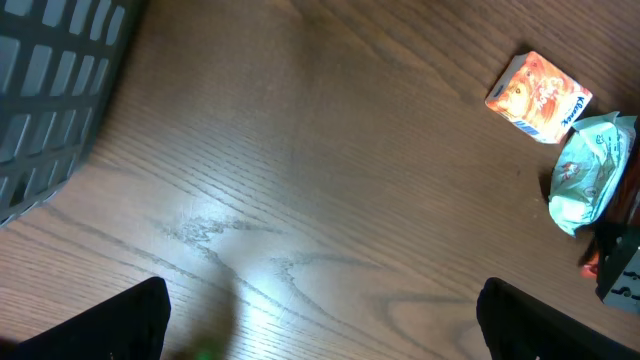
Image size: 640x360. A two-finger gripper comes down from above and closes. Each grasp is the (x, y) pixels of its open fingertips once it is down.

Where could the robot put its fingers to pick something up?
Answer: [[503, 137], [547, 56]]

